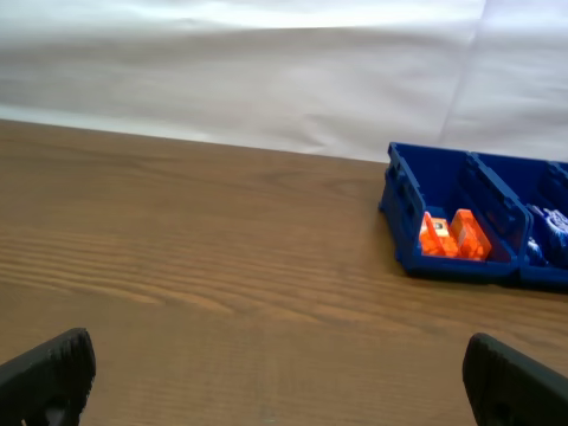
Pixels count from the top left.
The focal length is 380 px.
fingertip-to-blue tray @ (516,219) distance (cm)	34.0
